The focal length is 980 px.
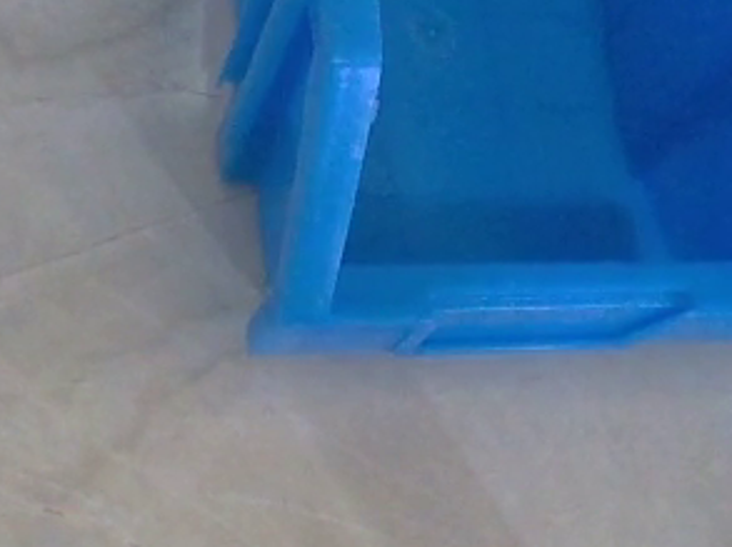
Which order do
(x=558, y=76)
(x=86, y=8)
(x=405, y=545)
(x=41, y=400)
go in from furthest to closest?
(x=558, y=76), (x=86, y=8), (x=405, y=545), (x=41, y=400)

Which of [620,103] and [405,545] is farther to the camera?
[620,103]

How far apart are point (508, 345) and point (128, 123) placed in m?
0.13

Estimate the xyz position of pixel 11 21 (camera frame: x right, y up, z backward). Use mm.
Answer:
(-106, 75, -291)

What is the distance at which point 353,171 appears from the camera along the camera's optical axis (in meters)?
0.21

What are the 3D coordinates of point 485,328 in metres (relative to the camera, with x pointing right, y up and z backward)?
(0.032, -0.015, -0.272)

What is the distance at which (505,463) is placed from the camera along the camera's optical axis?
11.64 inches

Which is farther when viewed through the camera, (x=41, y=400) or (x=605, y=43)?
(x=605, y=43)

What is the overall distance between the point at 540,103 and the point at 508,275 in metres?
0.10

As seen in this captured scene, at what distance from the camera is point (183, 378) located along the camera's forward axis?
0.892ft

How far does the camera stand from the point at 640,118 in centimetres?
33.6

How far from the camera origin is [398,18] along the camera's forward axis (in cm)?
33.2

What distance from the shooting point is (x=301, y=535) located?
0.879 ft

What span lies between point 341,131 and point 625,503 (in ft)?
0.54

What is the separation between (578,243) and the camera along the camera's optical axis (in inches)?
12.79

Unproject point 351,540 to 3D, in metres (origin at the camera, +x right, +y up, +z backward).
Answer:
(-0.004, -0.075, -0.272)

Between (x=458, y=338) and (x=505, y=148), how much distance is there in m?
0.08

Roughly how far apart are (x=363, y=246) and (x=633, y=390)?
0.10 meters

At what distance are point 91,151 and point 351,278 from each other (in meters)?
0.10

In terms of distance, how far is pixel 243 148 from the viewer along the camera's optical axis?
0.923ft

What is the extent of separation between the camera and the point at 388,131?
1.038 feet

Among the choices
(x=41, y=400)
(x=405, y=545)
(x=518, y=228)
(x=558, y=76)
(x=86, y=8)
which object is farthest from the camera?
(x=558, y=76)

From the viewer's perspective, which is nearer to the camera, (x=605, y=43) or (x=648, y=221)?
(x=648, y=221)
